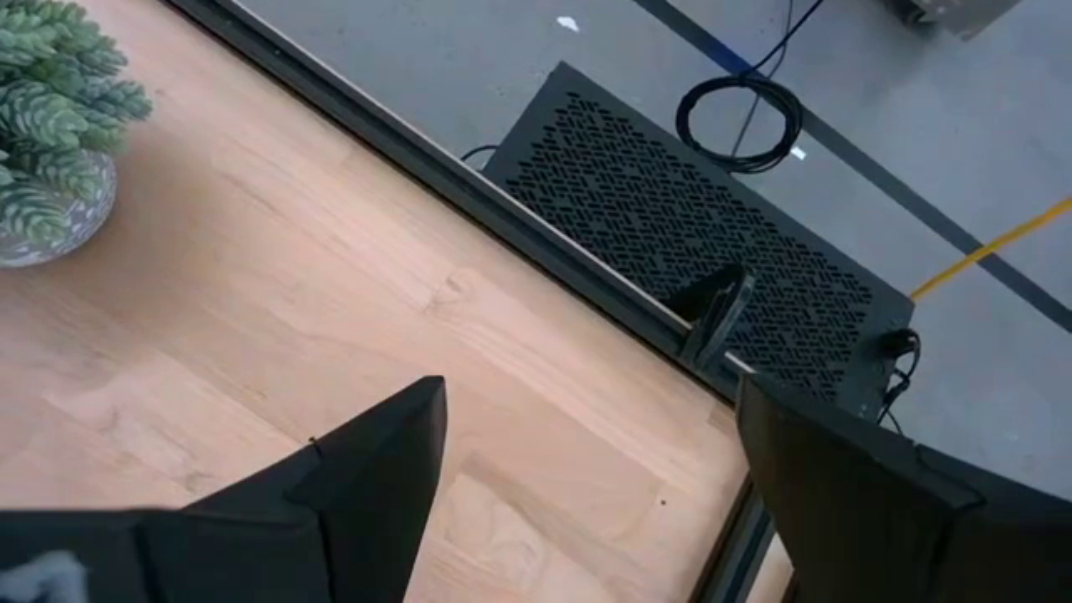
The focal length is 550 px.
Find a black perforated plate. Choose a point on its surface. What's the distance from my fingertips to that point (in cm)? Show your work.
Where the fingertips would meet: at (594, 399), depth ≈ 10.9 cm
Black perforated plate: at (597, 170), depth ≈ 70.2 cm
Ahead = object depth − fingertip depth = 70.2 − 10.9 = 59.3 cm
Right of the fingertips ≈ 6.1 cm
Down from the fingertips ≈ -19.3 cm
Distance = √(ahead² + right² + down²) = √(59.3² + 6.1² + (-19.3)²) = 62.7 cm
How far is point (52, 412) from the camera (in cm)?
27.6
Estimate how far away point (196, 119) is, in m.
0.324
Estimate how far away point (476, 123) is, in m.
1.300
